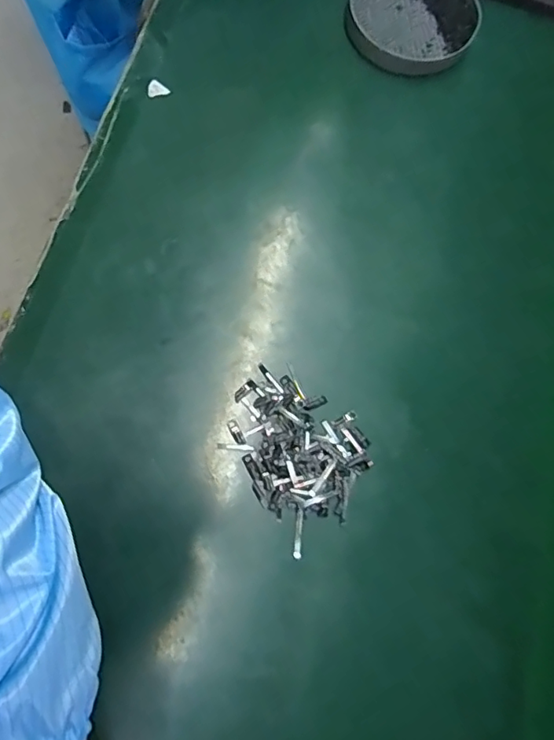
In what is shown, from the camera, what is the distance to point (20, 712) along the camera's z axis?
0.251 m

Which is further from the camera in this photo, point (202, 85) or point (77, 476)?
point (202, 85)

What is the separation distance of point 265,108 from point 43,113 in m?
1.094

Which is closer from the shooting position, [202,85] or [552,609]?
[552,609]

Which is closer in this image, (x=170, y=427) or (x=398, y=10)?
(x=170, y=427)

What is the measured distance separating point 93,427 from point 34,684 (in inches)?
5.83

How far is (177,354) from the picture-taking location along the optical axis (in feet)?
1.207

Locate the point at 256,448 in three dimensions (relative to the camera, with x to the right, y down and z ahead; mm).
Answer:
(-16, 51, 357)

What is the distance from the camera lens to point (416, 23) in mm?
453

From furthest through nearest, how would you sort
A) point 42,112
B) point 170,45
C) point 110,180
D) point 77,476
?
point 42,112 > point 170,45 > point 110,180 > point 77,476

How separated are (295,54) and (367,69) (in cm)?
6.6

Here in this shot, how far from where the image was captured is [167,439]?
360 millimetres

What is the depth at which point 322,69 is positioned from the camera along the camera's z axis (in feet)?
1.447

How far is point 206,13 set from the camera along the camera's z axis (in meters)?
0.439

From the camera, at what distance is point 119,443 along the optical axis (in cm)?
35.6

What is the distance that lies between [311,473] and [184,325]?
137 mm

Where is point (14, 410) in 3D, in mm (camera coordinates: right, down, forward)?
(-152, 23, 285)

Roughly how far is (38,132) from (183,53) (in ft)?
3.306

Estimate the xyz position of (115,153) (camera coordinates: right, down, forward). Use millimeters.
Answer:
(-132, -176, 390)

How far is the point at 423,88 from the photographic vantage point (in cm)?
45.5

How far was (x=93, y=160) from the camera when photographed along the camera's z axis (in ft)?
1.277

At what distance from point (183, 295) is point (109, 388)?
0.088 meters

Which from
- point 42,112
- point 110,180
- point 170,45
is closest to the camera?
point 110,180
